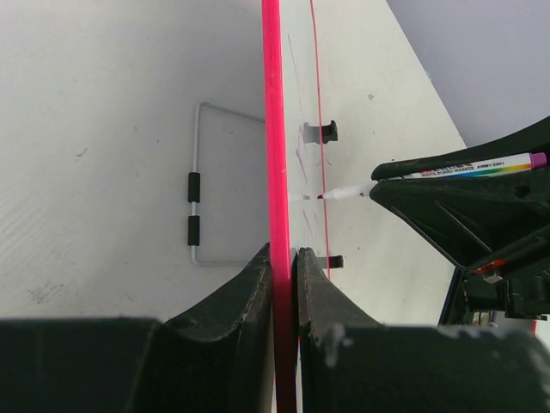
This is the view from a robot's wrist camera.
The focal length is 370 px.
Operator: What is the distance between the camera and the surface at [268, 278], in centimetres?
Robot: 10.7 centimetres
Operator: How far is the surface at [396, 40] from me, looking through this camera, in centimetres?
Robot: 59.9 centimetres
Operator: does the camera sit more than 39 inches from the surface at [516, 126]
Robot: no
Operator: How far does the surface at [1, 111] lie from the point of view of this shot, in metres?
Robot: 0.260 metres
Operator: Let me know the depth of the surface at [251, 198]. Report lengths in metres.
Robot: 0.373 metres
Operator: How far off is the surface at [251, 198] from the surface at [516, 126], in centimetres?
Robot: 58.1 centimetres
